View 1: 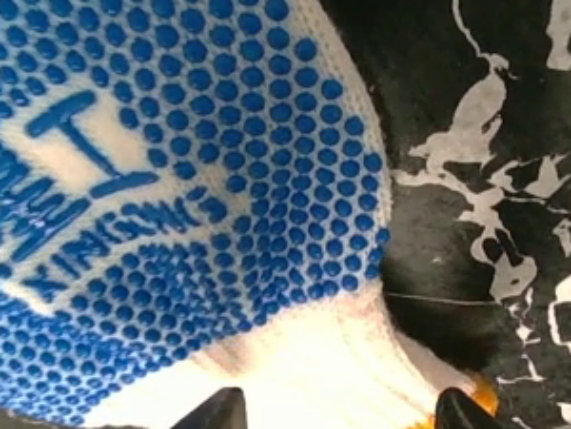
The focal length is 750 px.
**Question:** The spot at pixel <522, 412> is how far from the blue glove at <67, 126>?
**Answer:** Approximately 0.118 metres

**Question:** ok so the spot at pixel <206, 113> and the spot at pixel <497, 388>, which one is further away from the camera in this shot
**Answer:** The spot at pixel <497, 388>

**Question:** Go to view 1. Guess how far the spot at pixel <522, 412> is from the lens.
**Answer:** Approximately 0.168 metres

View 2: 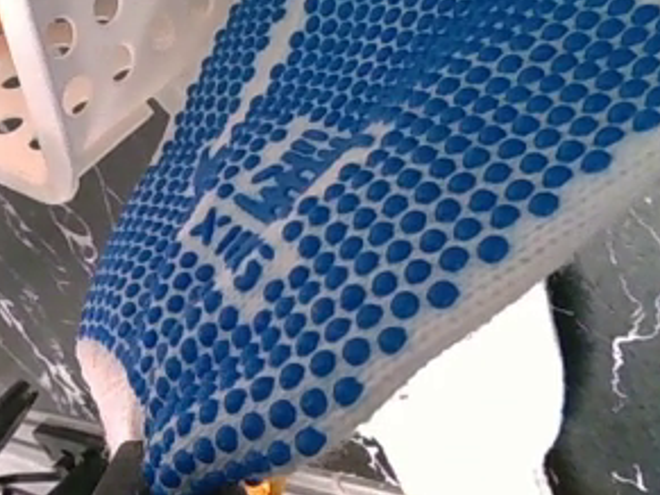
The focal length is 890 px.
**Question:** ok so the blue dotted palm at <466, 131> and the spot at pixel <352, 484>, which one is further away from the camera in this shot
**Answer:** The spot at pixel <352, 484>

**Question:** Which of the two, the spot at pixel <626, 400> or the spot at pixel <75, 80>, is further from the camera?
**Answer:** The spot at pixel <626, 400>

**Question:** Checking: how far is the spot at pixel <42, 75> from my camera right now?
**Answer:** Approximately 0.179 metres

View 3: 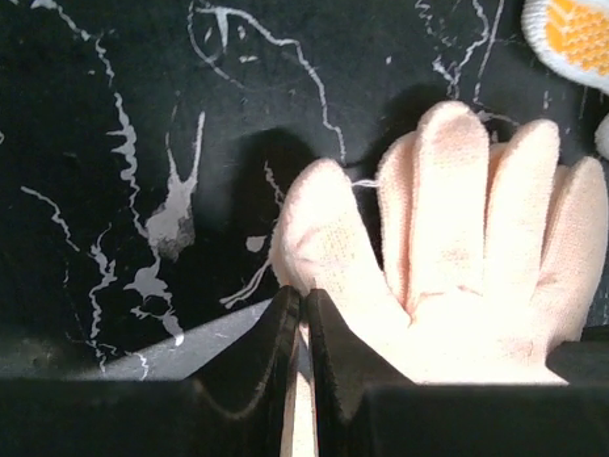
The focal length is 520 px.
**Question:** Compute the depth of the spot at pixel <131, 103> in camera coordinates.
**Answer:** Approximately 0.120 metres

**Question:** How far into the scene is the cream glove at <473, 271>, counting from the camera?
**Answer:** Approximately 0.167 metres

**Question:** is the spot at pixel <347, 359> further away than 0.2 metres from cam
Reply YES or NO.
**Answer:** NO

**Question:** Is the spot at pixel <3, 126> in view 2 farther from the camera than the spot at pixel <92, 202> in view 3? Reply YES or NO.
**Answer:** YES

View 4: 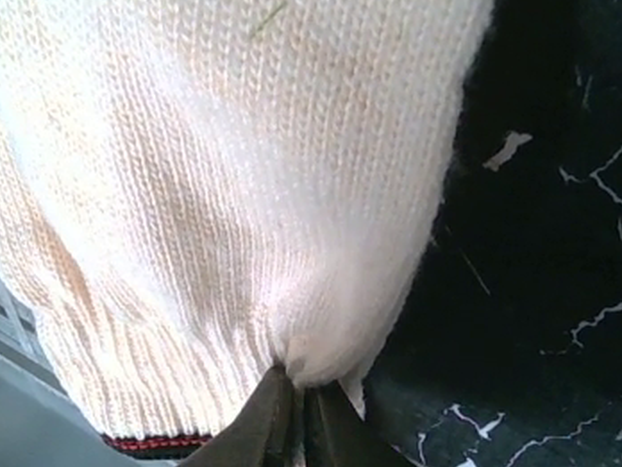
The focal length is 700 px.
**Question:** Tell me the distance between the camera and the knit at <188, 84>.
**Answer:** Approximately 0.095 metres

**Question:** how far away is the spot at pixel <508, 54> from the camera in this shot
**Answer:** Approximately 0.089 metres

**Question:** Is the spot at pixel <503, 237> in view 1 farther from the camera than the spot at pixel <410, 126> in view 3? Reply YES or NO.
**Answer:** NO

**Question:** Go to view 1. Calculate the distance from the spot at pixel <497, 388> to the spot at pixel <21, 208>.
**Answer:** Approximately 0.106 metres

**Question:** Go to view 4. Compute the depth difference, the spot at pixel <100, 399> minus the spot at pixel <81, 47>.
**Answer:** Approximately 0.064 metres

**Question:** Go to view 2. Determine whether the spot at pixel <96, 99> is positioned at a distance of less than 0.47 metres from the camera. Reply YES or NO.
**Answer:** YES

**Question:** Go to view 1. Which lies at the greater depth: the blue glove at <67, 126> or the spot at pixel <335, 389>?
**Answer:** The spot at pixel <335, 389>

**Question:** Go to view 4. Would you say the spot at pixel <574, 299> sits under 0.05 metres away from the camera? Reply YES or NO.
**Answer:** NO

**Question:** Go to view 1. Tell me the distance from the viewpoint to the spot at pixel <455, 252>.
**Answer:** Approximately 0.137 metres

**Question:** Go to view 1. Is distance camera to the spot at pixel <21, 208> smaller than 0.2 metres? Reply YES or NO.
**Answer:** YES

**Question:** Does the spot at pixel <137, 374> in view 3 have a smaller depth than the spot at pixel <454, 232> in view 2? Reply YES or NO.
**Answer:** NO

